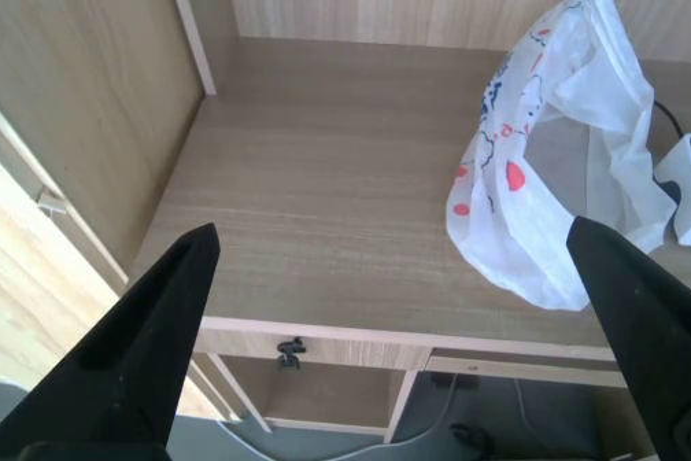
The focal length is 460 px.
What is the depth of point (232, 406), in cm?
94.6
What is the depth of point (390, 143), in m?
0.56
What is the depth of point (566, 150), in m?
0.55
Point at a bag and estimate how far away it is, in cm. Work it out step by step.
Position in the image: (566, 100)
Edges: (480, 121), (651, 179)
Size in pixels = √((651 − 480)² + (179 − 121)²) = 181 px
Real size ≈ 19.4 cm
Depth = focal length × real size / size in pixels = 460 × 19.4 / 181 = 49.3 cm
